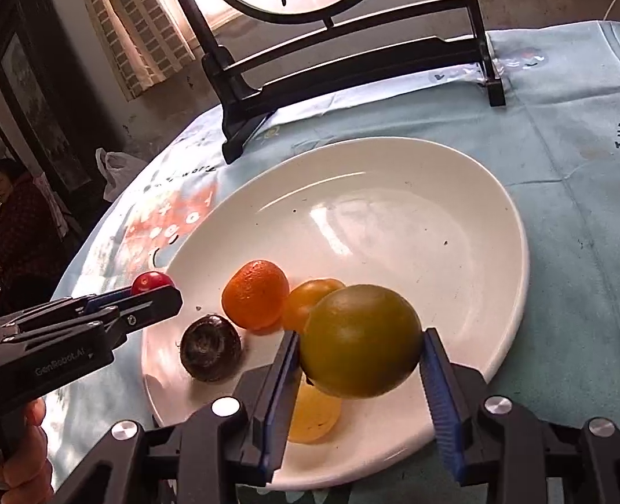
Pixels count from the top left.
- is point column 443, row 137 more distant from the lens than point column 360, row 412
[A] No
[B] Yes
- B
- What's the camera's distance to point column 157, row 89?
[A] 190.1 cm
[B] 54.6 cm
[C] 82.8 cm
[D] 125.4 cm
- D
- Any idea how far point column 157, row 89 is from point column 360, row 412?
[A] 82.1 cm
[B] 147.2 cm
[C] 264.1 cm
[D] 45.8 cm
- B
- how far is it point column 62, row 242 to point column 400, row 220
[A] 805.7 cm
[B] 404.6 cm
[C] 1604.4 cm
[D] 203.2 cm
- D
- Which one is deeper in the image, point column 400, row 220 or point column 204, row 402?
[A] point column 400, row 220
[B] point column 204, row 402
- A
